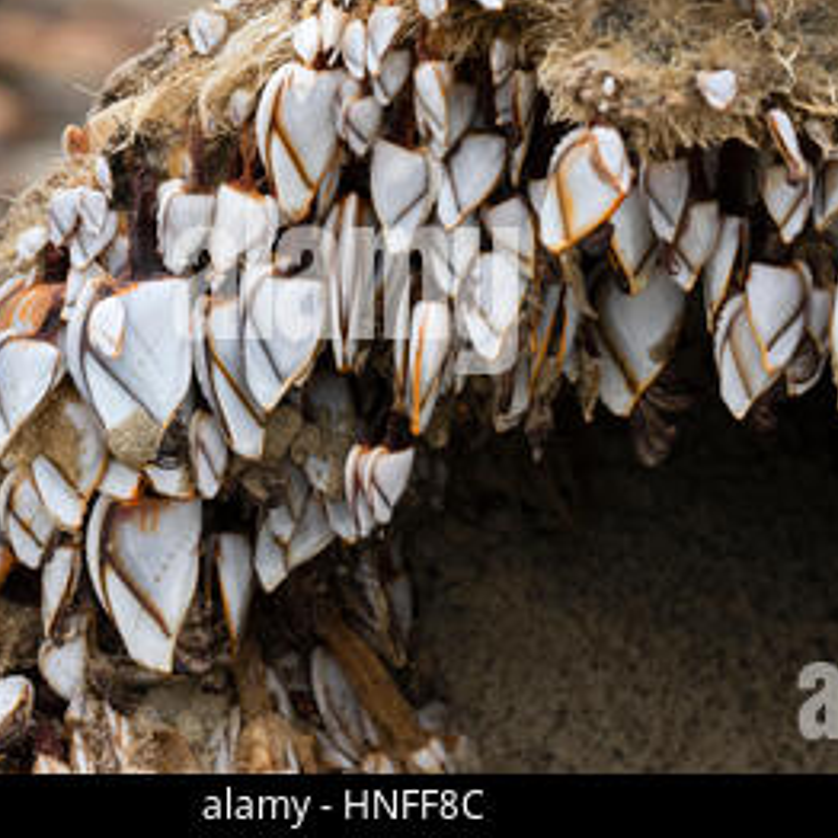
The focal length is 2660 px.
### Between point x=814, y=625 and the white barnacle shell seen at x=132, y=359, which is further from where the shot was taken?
Point x=814, y=625.

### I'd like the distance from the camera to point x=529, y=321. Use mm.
472 mm.

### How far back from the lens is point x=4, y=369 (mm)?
482 mm.

